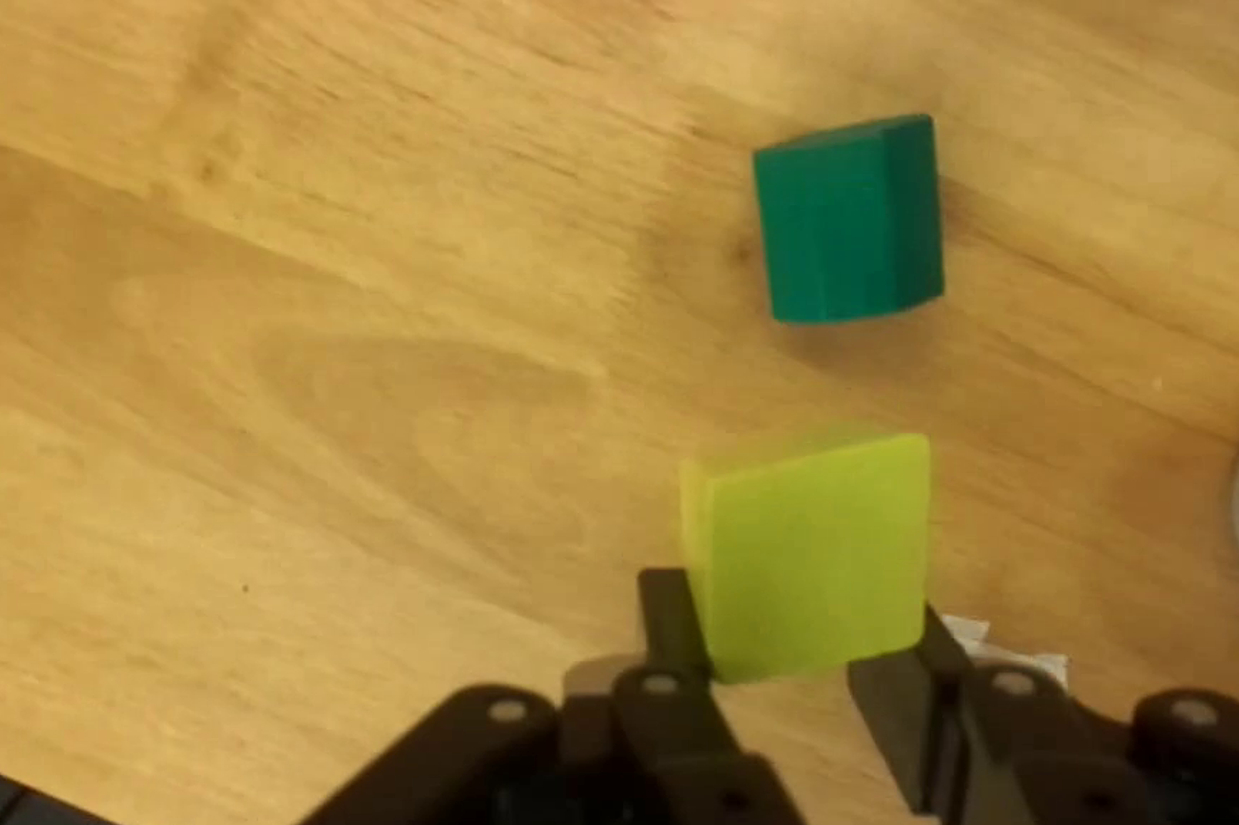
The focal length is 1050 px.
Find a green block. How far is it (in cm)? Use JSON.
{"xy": [853, 220], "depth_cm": 21.7}
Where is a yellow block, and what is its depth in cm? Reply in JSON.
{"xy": [819, 556], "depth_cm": 14.4}
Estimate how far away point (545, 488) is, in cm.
29.5
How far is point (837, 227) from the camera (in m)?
0.22
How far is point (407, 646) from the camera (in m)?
0.32
